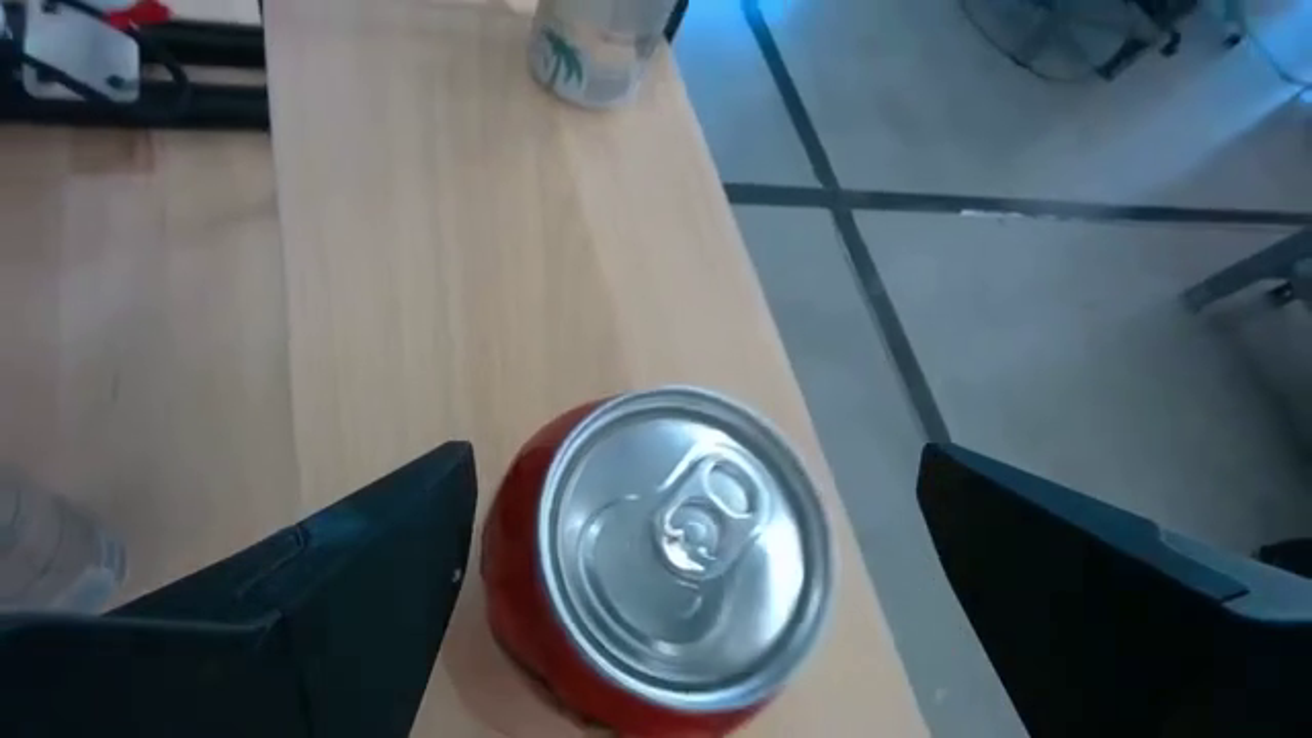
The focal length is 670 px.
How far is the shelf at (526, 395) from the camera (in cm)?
26.7
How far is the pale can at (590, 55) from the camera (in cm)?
31.0
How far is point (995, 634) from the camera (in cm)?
8.8
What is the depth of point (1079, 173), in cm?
241.0
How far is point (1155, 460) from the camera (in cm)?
183.8
